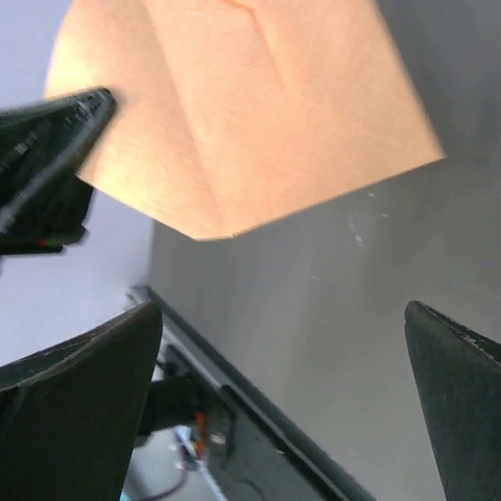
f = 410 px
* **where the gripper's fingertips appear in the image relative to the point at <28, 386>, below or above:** above
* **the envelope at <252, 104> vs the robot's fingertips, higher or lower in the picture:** higher
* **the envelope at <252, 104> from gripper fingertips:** 110 millimeters
